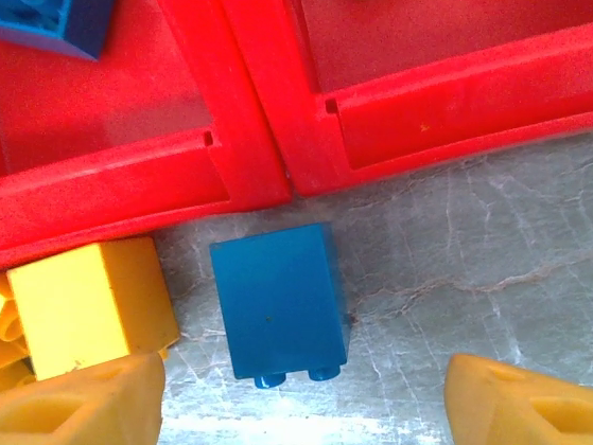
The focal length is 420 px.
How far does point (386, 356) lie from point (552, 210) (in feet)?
0.233

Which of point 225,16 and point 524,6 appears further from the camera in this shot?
point 524,6

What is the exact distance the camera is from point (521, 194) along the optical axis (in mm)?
130

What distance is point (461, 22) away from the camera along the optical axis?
13.0 cm

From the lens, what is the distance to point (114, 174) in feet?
0.349

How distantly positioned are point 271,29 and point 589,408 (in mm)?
88

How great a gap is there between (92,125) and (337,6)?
0.097 m

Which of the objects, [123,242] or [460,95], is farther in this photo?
[123,242]

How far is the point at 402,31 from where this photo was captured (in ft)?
0.435

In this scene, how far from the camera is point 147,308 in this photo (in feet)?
0.445

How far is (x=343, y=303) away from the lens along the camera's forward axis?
0.132 metres

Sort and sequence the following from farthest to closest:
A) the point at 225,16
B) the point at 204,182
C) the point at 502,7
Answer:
1. the point at 502,7
2. the point at 204,182
3. the point at 225,16

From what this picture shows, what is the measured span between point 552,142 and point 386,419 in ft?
0.345

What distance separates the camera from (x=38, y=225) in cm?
11.8

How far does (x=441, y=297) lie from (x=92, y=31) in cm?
15.0

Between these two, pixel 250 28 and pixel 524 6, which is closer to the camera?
pixel 250 28

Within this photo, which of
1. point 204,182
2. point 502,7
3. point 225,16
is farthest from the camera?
point 502,7

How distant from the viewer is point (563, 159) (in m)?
0.128

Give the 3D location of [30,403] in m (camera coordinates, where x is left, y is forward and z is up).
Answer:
(0.045, 0.071, -0.031)

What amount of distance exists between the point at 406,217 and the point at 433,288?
0.082ft

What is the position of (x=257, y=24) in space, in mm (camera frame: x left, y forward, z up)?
(8, 80, 39)

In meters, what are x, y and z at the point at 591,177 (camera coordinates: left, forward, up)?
(-0.093, 0.127, 0.014)

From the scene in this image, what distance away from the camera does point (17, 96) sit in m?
0.157
